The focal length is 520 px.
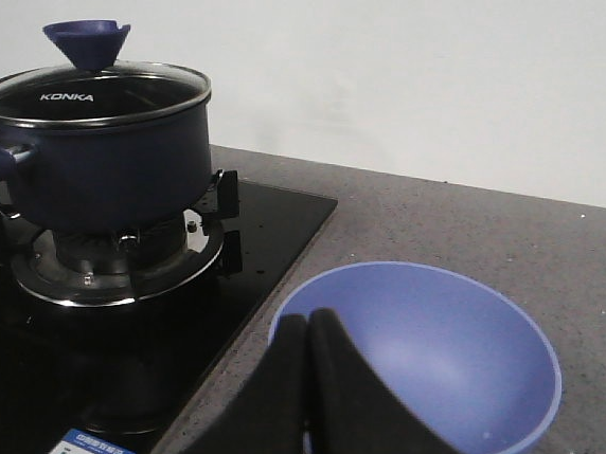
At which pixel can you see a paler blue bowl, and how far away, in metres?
[433, 368], 0.336 metres

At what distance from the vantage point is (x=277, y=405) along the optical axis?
0.078 metres

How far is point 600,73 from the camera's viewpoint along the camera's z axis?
1.726 feet

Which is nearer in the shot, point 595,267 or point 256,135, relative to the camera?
point 595,267

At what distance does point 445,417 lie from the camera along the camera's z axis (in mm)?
315

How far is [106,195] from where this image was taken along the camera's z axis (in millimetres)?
366

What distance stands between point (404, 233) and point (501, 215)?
114 mm

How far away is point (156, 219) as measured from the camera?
1.290 feet

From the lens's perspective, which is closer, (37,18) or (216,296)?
(216,296)

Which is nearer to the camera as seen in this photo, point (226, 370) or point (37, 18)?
point (226, 370)

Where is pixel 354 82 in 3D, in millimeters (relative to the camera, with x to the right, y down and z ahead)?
(61, -174, 615)

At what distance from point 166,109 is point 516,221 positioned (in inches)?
14.60

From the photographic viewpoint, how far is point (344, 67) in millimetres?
610

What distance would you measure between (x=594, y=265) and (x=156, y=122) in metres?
0.398

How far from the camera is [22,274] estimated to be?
1.401ft

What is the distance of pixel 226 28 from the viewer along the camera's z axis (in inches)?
25.12

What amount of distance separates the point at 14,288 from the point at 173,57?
37.8cm

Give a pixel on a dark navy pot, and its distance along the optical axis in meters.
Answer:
[106,168], 0.355 meters

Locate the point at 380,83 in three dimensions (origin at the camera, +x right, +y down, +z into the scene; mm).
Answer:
(92, -170, 604)
